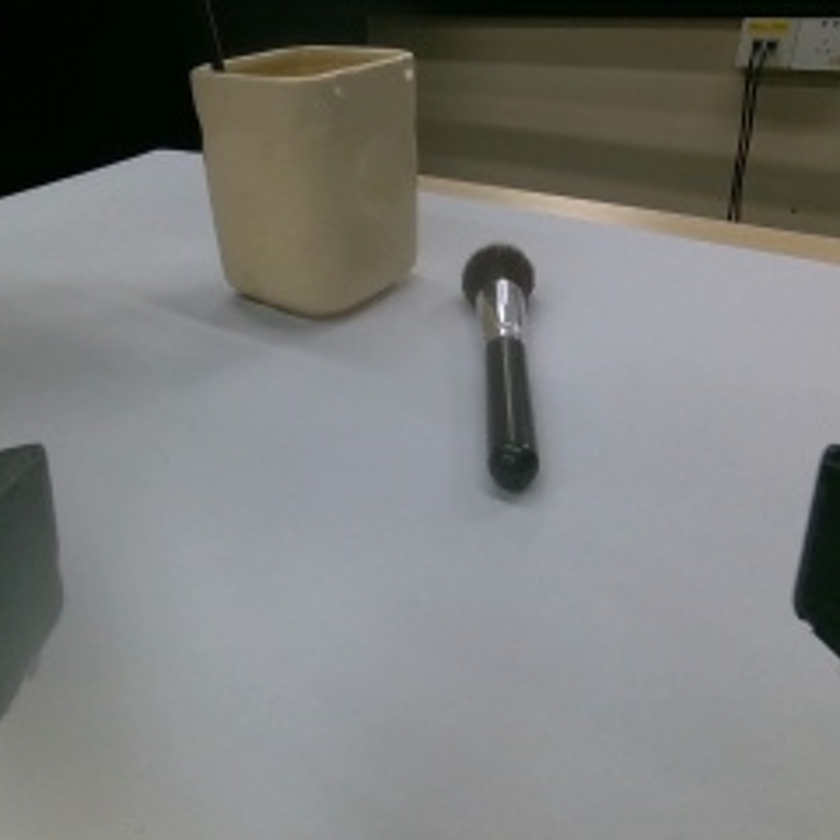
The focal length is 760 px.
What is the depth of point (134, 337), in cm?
36.3
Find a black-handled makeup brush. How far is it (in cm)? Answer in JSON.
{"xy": [509, 369], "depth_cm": 28.0}
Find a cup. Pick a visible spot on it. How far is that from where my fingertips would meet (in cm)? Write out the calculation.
Where the fingertips would meet: pixel (415, 463), depth ≈ 11.2 cm
Cup: pixel (309, 180), depth ≈ 32.2 cm
Ahead = object depth − fingertip depth = 32.2 − 11.2 = 21.0 cm
Right of the fingertips ≈ -2.8 cm
Down from the fingertips ≈ -10.7 cm
Distance = √(ahead² + right² + down²) = √(21.0² + (-2.8)² + (-10.7)²) = 23.7 cm
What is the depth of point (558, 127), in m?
1.523
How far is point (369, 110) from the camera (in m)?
0.325
